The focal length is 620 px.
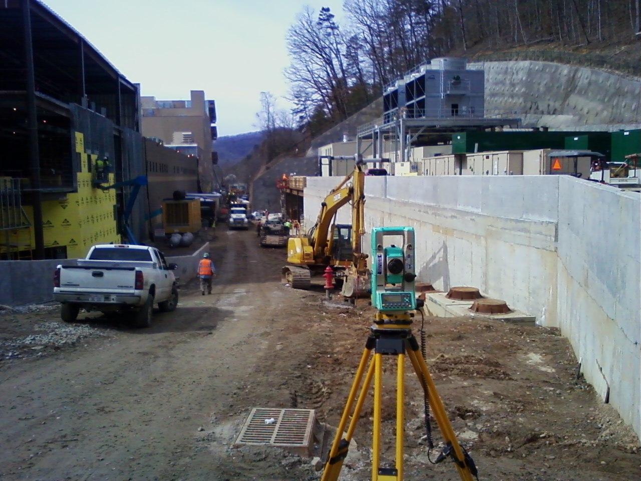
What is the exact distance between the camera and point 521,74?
6347 cm

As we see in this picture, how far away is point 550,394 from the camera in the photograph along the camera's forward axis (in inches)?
328

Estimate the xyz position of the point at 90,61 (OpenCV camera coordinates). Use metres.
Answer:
(-13.10, -10.16, 35.25)

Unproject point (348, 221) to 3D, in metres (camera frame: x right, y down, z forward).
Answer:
(1.56, -1.07, 34.25)

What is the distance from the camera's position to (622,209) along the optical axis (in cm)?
670

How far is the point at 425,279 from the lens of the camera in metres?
21.9

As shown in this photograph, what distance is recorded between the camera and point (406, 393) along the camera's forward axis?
28.3 feet

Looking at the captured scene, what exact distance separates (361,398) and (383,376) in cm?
445

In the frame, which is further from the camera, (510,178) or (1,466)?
(510,178)

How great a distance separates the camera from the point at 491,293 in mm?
15773

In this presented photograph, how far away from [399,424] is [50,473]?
12.0 ft

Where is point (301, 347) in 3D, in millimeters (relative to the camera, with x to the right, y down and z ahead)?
(-354, 2018, 11688)

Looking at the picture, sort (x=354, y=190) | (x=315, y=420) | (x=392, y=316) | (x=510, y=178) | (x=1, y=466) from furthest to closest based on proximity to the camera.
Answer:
(x=354, y=190)
(x=510, y=178)
(x=315, y=420)
(x=1, y=466)
(x=392, y=316)

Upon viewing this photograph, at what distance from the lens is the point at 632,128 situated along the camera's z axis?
41.5 m

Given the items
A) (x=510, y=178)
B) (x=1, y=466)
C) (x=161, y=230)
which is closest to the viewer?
(x=1, y=466)

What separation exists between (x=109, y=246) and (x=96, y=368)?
6.29 m

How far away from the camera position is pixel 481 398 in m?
8.32

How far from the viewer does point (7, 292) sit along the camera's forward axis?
18750 millimetres

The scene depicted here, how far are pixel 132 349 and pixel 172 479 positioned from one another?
612 centimetres

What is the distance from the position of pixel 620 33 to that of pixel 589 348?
60490mm

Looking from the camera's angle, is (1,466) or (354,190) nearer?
(1,466)

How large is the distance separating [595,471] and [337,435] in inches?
107

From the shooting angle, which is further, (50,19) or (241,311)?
(50,19)
